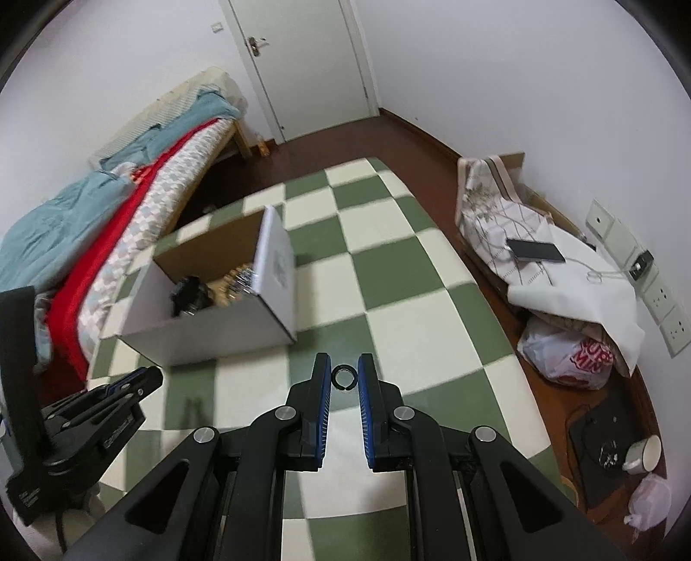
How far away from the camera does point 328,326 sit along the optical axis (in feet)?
0.774

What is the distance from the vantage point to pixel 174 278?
0.304 m

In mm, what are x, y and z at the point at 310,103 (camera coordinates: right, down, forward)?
(-278, -1585, 1804)

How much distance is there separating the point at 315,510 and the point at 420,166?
1.444 metres

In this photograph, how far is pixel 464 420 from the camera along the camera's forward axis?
0.519 ft

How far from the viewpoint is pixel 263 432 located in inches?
2.39

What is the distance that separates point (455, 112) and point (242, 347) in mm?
1282

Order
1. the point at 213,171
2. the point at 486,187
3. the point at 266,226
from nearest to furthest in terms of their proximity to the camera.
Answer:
the point at 266,226 < the point at 486,187 < the point at 213,171

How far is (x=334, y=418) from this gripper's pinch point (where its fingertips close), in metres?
0.079

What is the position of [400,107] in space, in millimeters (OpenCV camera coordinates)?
(406, -1325, 1527)

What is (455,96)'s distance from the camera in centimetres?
86.3

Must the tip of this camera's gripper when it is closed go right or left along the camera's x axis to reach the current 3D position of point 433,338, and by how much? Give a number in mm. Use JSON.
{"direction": "right", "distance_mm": 71}

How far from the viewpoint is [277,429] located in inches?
2.46

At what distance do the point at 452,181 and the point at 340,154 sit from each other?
78.6cm

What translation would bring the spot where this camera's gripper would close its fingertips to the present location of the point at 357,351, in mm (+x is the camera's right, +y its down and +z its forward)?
(10, 11, 84)

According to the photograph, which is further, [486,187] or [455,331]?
[486,187]

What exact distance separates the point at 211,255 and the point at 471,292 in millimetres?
284

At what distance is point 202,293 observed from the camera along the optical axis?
11.95 inches

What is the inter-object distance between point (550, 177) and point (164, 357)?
98.2 centimetres

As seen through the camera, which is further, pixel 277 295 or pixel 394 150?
pixel 394 150

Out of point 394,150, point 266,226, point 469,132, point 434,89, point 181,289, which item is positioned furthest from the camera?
point 394,150

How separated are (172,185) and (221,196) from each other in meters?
0.928

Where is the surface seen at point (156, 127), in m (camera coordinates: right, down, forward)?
(-1.565, -1.386, 1.479)

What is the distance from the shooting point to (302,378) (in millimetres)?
209

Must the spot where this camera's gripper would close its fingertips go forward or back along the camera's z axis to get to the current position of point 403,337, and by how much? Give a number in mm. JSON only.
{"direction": "forward", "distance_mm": 82}

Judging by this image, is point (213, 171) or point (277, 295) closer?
point (277, 295)

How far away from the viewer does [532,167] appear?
0.635 metres
